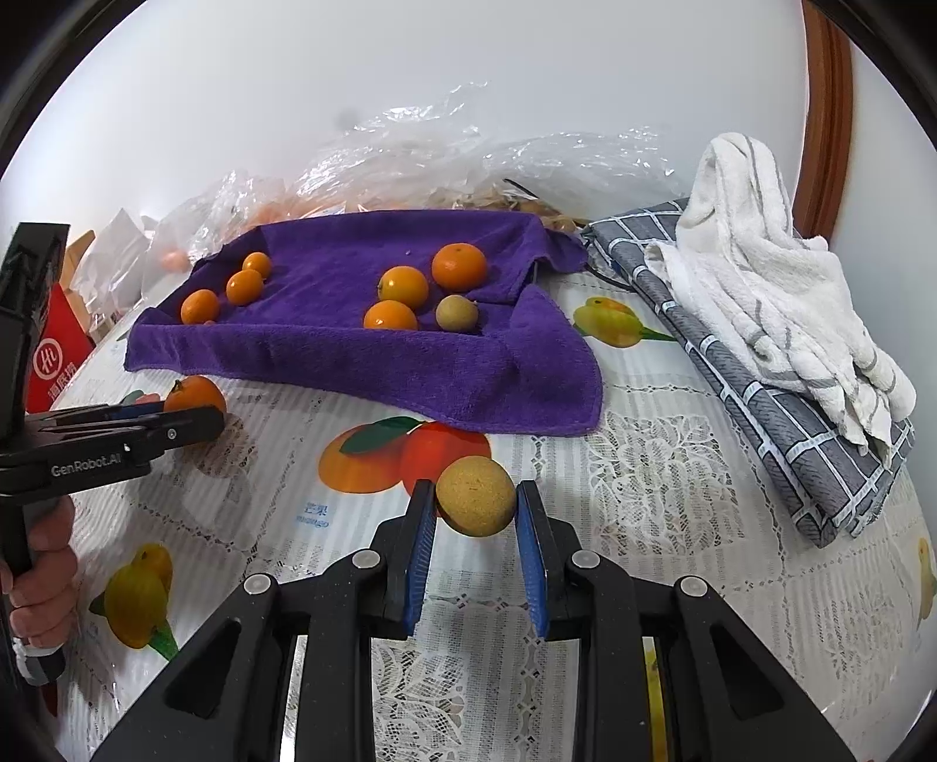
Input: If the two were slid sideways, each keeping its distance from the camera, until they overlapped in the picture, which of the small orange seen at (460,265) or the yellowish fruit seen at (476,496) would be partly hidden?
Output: the small orange
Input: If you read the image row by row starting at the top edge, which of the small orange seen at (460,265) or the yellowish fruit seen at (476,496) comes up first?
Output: the small orange
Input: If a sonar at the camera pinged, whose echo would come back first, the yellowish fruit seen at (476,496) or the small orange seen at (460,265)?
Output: the yellowish fruit
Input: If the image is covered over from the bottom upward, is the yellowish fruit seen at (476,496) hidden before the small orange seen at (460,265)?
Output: yes
